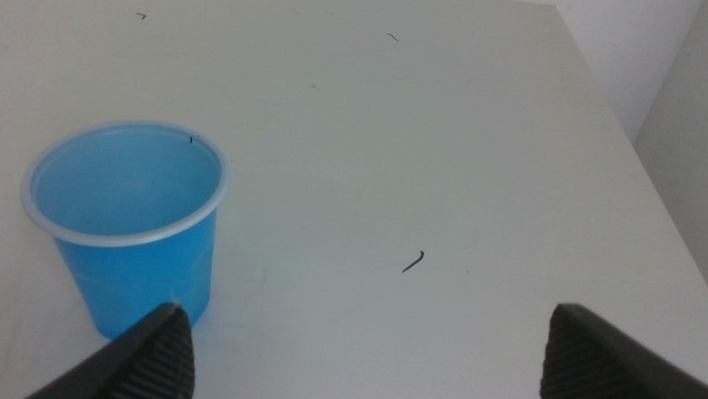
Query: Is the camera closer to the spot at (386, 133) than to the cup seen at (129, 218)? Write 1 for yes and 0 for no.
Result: 0
